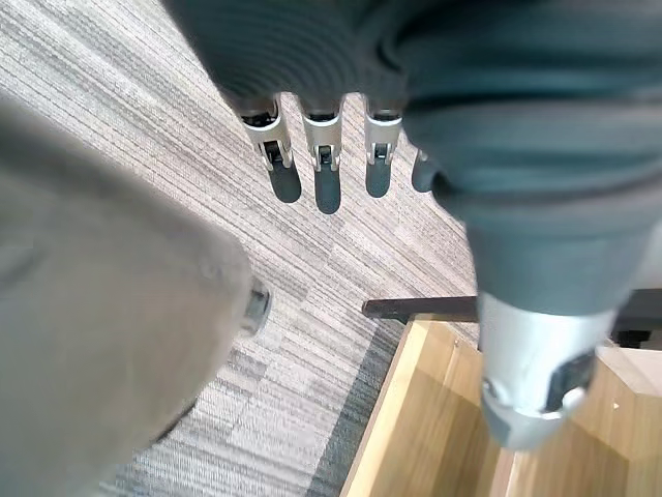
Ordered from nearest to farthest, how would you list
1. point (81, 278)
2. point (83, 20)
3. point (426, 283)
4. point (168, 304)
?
1. point (81, 278)
2. point (168, 304)
3. point (83, 20)
4. point (426, 283)

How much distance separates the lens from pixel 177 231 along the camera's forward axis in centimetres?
11.8

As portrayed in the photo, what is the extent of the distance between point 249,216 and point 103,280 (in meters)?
0.35

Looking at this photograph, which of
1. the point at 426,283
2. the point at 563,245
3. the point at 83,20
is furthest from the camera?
the point at 426,283

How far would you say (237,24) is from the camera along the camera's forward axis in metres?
0.06

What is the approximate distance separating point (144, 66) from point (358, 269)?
397 mm

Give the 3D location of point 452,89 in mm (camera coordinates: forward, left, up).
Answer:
(48, -18, 26)

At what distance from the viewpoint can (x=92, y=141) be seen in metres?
0.35

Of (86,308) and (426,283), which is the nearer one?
(86,308)

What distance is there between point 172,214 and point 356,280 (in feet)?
1.32

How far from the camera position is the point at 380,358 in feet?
1.67

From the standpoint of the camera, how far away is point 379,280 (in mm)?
532

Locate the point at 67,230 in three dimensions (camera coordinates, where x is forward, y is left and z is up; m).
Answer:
(0.087, 0.076, 0.007)

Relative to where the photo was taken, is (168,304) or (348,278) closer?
(168,304)

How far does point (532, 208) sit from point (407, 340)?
0.39 metres

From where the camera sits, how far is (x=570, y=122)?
0.04 metres

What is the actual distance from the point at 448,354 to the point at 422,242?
0.23m

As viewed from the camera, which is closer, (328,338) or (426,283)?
(328,338)

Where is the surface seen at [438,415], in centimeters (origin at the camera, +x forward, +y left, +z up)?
(41.0, -13.0, -20.8)

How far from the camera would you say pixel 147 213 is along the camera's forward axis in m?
0.11

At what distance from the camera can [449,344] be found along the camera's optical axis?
1.437 ft

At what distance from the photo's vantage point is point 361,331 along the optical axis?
499 millimetres
